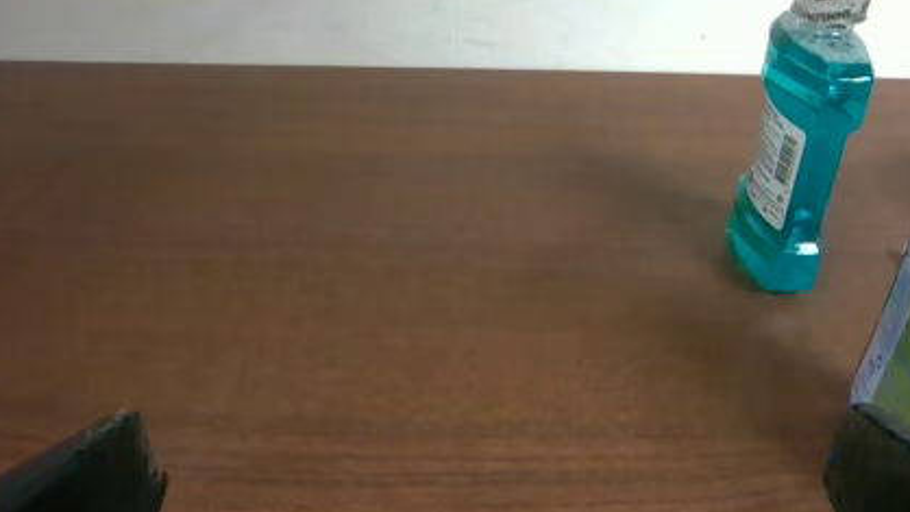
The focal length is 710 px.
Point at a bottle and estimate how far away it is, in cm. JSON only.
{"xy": [819, 77], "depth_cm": 31.5}
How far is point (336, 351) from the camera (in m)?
0.34
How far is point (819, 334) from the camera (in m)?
0.35
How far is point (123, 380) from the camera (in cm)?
32.9
